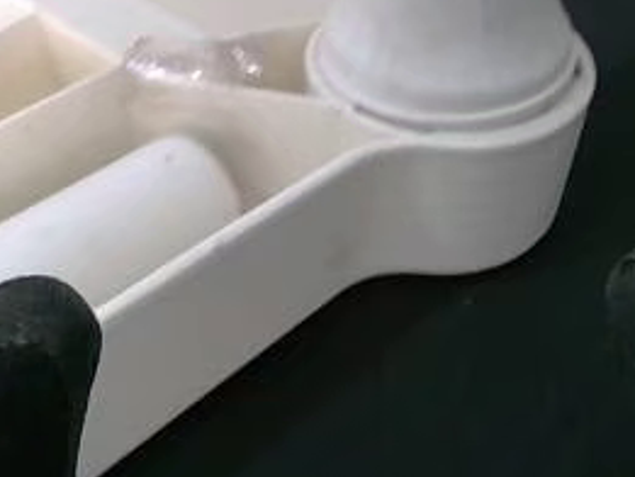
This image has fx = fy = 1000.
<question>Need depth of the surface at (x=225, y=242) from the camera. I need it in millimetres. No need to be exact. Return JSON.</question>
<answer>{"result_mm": 180}</answer>
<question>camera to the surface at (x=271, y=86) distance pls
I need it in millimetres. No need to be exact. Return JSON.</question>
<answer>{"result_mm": 229}</answer>
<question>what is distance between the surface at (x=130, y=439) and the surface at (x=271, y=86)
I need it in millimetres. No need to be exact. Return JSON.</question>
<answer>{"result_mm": 87}</answer>
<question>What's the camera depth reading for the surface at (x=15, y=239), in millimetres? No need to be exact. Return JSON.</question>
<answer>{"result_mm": 189}</answer>
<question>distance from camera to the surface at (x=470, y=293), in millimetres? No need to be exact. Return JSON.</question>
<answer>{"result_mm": 231}</answer>
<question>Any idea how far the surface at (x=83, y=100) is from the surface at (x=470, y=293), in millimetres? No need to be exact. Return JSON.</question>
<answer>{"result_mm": 98}</answer>
